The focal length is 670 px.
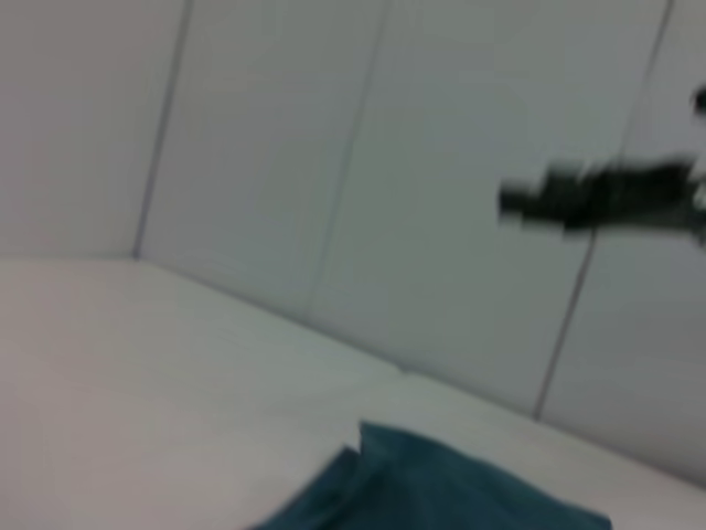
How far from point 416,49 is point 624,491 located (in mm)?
657

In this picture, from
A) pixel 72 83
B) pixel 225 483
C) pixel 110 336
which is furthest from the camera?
pixel 72 83

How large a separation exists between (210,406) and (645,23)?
0.69 metres

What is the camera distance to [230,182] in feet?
3.82

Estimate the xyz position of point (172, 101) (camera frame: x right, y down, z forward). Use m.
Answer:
(-0.312, -0.304, 1.219)

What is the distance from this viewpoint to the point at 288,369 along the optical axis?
85.1 cm

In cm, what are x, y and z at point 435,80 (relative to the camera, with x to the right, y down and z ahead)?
(13.0, -27.6, 98.4)

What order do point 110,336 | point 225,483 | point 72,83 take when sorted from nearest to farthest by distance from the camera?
point 225,483 → point 110,336 → point 72,83

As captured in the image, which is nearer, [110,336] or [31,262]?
[110,336]

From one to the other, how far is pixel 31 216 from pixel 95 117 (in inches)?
7.51

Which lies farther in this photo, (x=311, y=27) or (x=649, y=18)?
(x=311, y=27)

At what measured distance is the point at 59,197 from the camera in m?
1.09

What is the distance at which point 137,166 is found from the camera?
1.21 meters

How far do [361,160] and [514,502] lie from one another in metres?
0.66

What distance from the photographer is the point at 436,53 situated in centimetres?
98.5

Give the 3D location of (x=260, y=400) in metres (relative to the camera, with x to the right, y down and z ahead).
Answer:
(-0.092, 0.142, 0.729)

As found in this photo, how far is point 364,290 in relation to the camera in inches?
40.82

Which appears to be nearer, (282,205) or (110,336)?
(110,336)

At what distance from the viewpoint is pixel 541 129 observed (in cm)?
90.2

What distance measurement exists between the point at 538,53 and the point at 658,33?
0.15 meters

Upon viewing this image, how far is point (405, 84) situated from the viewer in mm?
1009

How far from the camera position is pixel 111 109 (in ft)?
3.70

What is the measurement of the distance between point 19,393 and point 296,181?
0.59m
